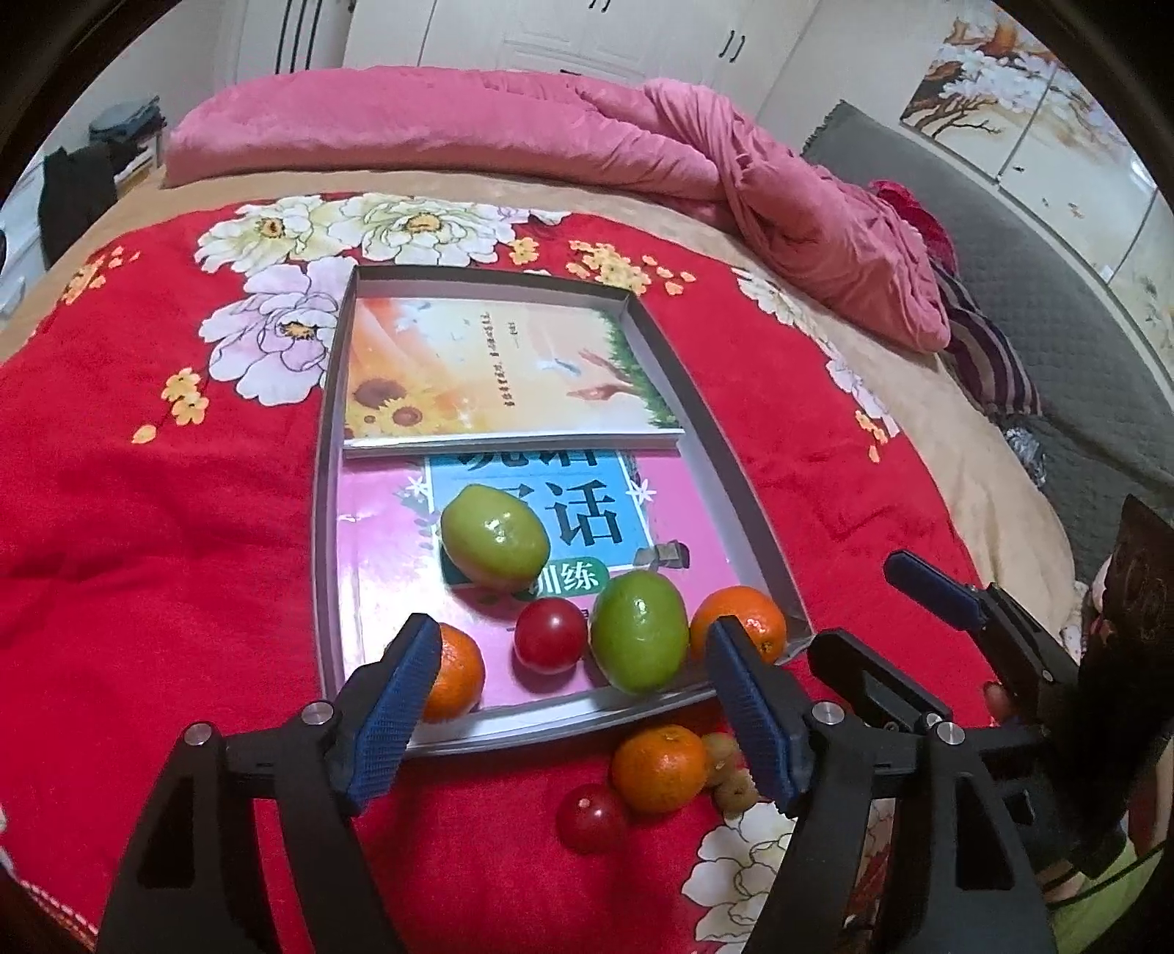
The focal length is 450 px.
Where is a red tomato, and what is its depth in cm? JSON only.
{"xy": [551, 635], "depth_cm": 17.1}
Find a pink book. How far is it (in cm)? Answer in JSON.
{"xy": [397, 514], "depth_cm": 20.6}
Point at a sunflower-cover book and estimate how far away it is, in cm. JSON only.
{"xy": [507, 381], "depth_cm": 26.8}
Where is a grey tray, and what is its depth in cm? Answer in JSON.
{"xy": [742, 499], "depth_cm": 25.8}
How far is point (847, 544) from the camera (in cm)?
30.6
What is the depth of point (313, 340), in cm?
24.8
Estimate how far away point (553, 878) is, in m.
0.139
